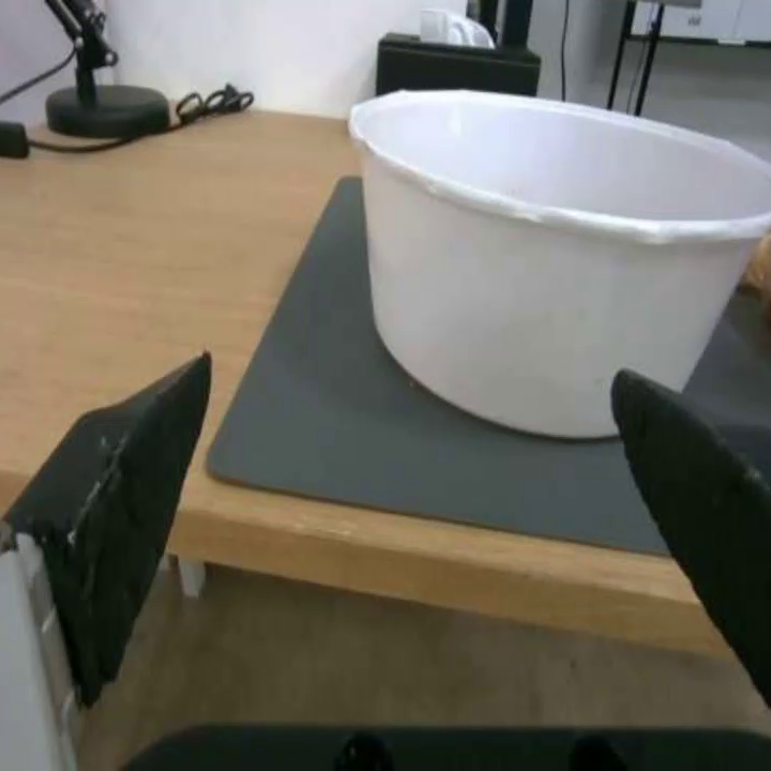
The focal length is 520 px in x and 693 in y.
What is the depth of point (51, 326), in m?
0.315
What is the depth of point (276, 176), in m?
0.562
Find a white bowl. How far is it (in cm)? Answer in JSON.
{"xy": [560, 244], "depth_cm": 20.9}
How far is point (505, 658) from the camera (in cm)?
108.3
